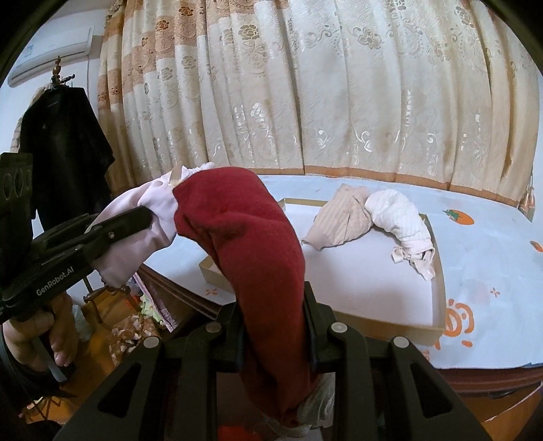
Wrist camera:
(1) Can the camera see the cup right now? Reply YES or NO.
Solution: NO
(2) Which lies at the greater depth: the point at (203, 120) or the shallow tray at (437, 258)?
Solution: The point at (203, 120)
